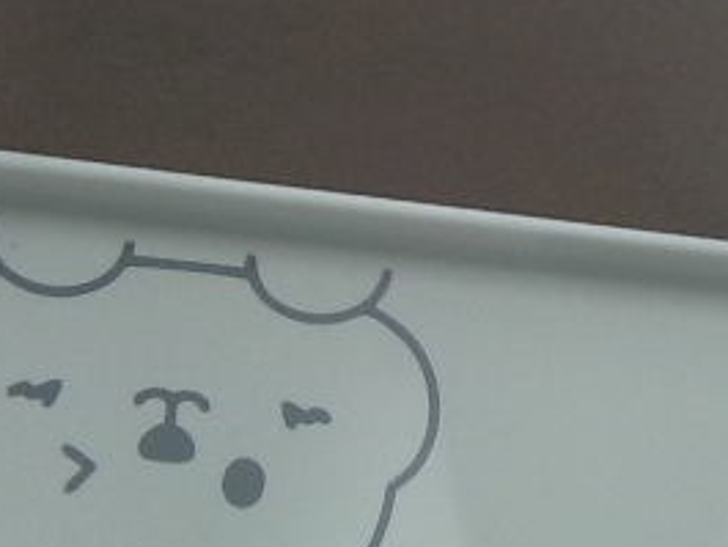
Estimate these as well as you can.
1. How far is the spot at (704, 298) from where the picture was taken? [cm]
Roughly 25.5 centimeters
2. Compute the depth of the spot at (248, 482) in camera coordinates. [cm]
Roughly 25.0 centimeters
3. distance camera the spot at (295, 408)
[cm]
Roughly 24.9 centimeters
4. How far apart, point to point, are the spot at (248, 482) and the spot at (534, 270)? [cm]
Roughly 6.9 centimeters
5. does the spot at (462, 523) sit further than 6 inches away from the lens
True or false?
True
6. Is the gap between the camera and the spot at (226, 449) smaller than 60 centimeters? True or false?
True
